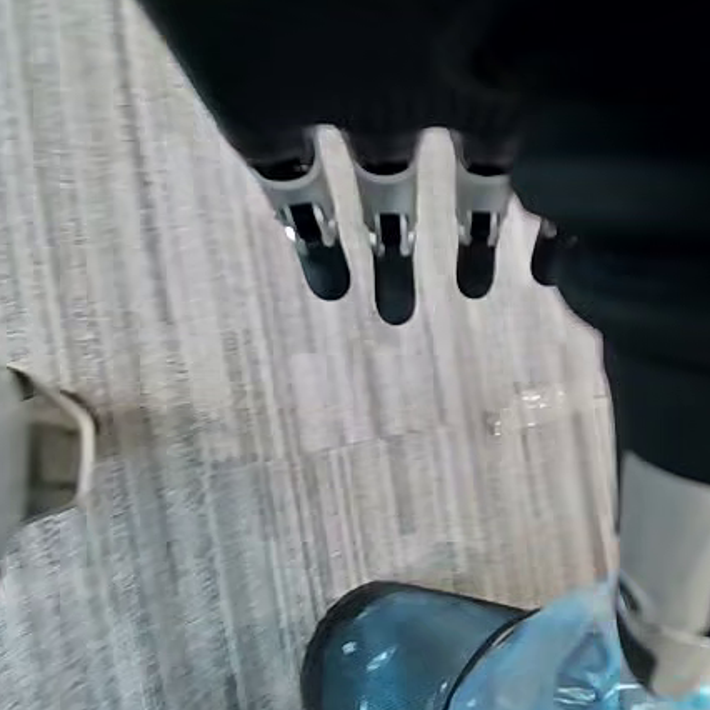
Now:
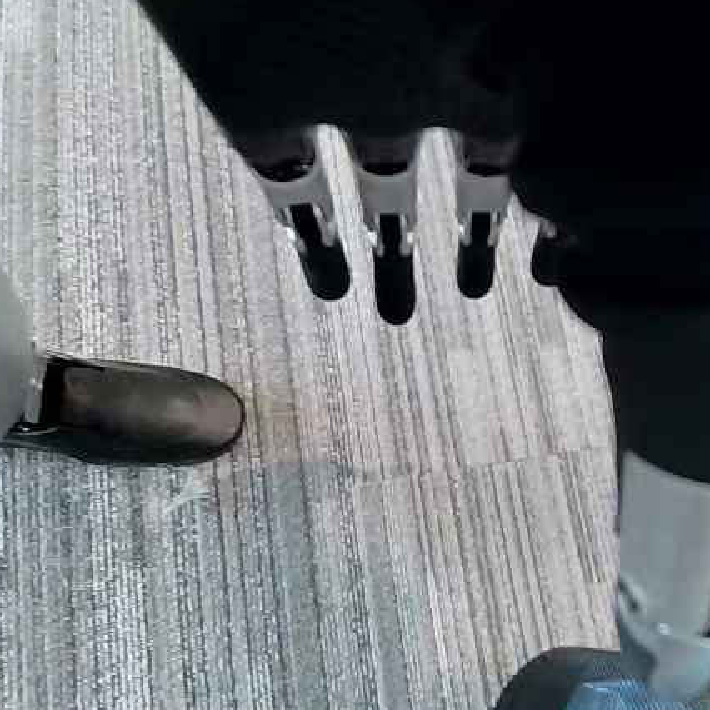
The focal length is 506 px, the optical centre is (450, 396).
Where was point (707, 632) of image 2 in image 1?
on the gripper
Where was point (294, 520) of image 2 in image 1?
[152, 506]
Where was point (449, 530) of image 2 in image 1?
[290, 505]
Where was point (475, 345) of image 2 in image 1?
[319, 348]
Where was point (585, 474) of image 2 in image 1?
[408, 451]
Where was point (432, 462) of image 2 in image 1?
[277, 451]
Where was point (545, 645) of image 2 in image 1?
[365, 583]
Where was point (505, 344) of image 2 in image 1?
[346, 345]
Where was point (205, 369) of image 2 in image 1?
[61, 379]
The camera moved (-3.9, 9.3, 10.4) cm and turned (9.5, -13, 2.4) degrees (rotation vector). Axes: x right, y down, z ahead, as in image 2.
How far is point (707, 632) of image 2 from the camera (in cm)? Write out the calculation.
Same point in image 1: it moves with the camera, so can't triangulate
Depth by eye ≈ 9.0 cm
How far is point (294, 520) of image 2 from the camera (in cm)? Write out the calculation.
Same point in image 1: (152, 506)
Lens distortion: small
Corrected for the turn = (152, 506) rotated by (-9.5, 13, -2.4) degrees = (286, 592)
Shift in y = 592 - 520 = 72 px
Pixels from centre = 592 - 396 = 196 px
Depth = (focal length · move down - pixels from centre · move ahead) / shift = (506 · 9.3 - 196 · 10.4) / 72 = (4705.8 - 2038.4) / 72 = 2667.4 / 72 = 37.0 cm
